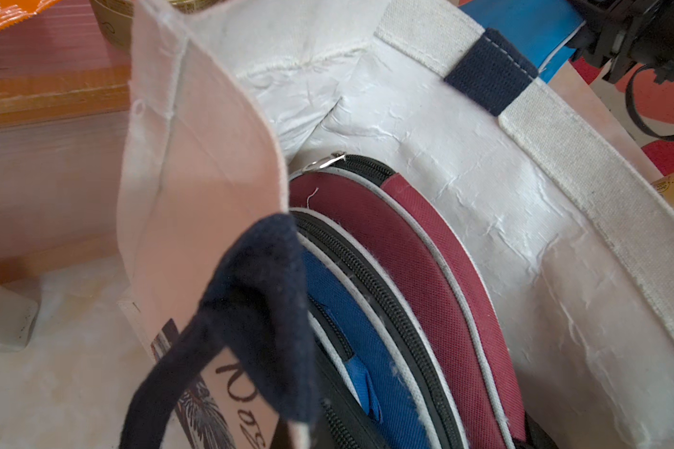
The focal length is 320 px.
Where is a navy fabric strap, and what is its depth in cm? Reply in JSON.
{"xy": [495, 73], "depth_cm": 16.3}
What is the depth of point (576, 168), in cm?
15.4
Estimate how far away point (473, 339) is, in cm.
12.9
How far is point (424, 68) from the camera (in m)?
0.167
